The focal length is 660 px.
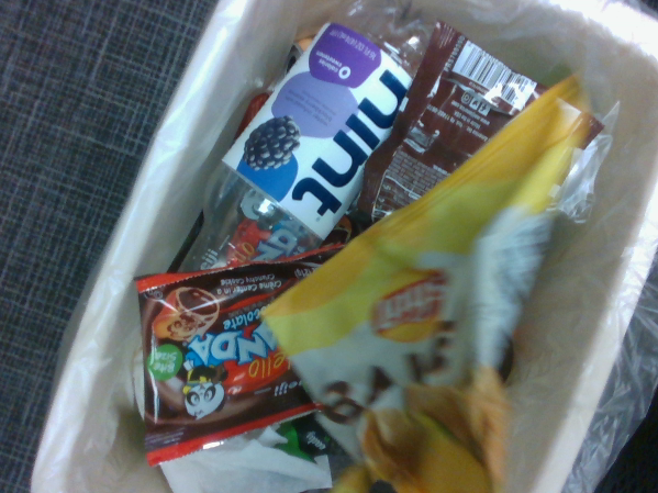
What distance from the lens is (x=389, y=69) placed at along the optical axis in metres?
0.366

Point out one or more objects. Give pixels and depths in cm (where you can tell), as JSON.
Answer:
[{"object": "dark brown wrapper", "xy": [448, 124]}, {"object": "Hello Panda packet", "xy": [229, 360]}, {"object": "clear liner", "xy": [636, 365]}, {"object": "mint-labelled bottle", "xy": [322, 124], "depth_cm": 36.1}]

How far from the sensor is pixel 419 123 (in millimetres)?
370

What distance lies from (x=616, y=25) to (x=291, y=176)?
0.180m

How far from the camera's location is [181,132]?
1.050 feet

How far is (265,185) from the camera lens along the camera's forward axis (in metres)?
0.360

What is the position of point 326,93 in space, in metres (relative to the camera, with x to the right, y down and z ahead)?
(-0.001, -0.083, 0.362)

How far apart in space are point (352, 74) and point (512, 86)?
9.0 centimetres

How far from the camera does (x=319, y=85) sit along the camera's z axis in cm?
36.2

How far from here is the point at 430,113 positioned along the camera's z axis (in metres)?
0.369

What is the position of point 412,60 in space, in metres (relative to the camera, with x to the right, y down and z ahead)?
(0.047, -0.106, 0.380)

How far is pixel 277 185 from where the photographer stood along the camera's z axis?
35.9 cm

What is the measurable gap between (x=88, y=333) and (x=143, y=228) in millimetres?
55

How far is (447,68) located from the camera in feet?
1.215
